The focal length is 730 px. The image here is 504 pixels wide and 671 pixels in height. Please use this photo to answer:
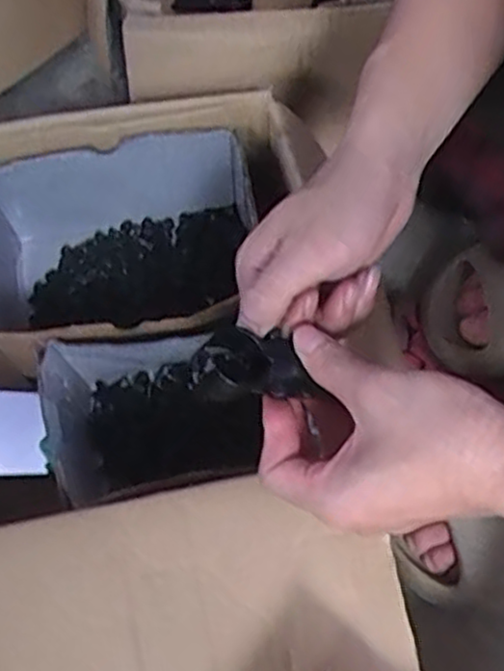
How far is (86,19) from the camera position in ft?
2.429

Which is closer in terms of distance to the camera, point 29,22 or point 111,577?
point 111,577

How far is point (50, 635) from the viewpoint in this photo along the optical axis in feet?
1.276

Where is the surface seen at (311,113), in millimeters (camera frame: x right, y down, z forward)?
(50, -183, 618)

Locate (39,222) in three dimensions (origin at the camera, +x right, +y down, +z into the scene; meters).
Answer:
(-0.170, -0.090, 0.599)

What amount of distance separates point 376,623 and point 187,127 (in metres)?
0.376

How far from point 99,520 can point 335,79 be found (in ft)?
1.352

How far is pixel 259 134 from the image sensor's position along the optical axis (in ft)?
1.937

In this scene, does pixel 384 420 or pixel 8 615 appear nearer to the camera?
pixel 384 420

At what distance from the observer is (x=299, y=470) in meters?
0.344

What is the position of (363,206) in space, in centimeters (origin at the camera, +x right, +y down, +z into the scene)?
(5.6, -6.4, 37.1)

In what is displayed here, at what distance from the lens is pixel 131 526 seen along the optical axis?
410 mm

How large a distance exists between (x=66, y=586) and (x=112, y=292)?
0.275 metres

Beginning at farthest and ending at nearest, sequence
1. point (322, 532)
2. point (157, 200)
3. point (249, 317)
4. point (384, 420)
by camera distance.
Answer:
point (157, 200) → point (322, 532) → point (249, 317) → point (384, 420)

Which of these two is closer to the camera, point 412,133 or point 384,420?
point 384,420

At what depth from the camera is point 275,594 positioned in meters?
0.399

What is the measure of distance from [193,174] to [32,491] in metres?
0.276

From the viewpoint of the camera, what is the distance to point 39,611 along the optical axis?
0.393 m

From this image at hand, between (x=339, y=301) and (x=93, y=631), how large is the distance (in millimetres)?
222

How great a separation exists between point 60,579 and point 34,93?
49.8 centimetres

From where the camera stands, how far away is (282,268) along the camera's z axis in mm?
364

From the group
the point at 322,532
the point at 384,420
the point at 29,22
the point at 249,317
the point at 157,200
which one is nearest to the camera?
the point at 384,420

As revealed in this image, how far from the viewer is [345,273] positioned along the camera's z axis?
1.229 ft
